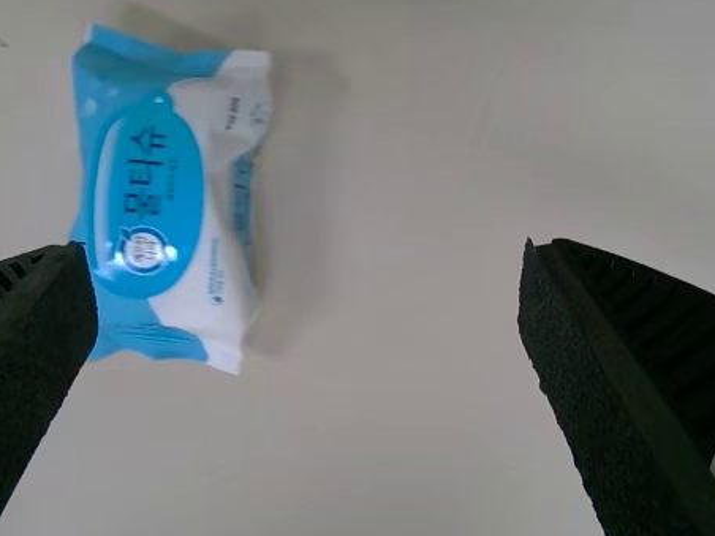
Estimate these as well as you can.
The longest measurement of the printed blue label at (146, 196) is around 0.080 metres.
The width across the printed blue label at (146, 196) works out to 0.045 metres.
distance from the printed blue label at (146, 196) to the blue-and-white wet wipes pack at (170, 120) is roughly 0.032 metres
By my estimate, the blue-and-white wet wipes pack is 0.251 metres from the camera.
